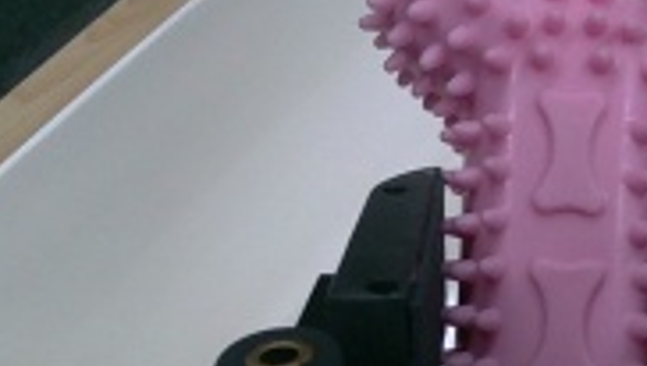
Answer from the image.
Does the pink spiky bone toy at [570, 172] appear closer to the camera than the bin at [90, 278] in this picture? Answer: yes
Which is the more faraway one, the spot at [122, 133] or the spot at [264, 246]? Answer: spot at [264, 246]
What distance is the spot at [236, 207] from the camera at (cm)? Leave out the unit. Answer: 26.1
